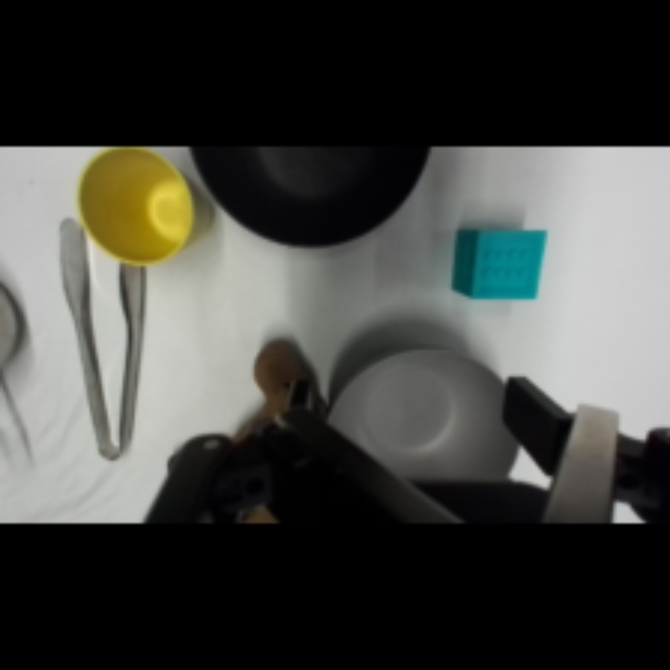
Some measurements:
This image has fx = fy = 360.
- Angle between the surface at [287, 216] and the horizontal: 61°
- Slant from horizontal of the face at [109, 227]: 85°
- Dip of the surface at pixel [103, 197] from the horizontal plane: 87°
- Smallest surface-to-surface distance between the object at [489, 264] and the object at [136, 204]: 0.21 meters
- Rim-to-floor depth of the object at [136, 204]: 0.08 meters
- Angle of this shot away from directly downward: 14°
